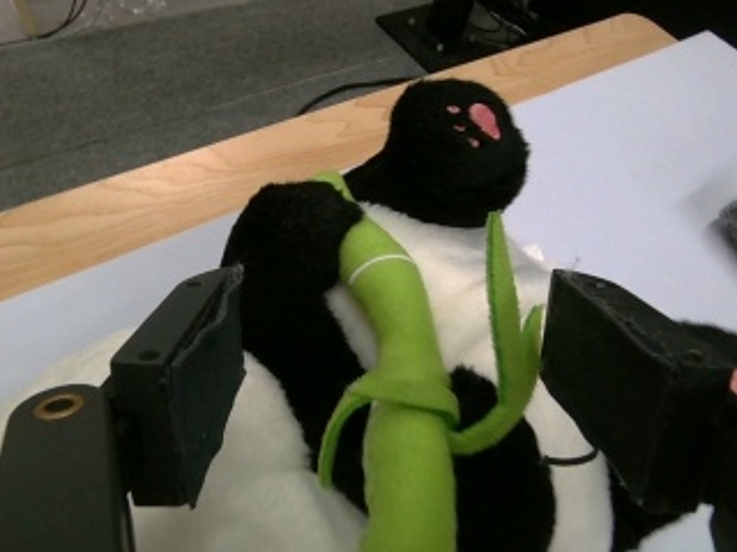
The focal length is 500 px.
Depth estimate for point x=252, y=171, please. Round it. 0.30 m
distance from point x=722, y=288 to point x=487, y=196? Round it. 0.23 m
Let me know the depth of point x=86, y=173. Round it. 1.06 m
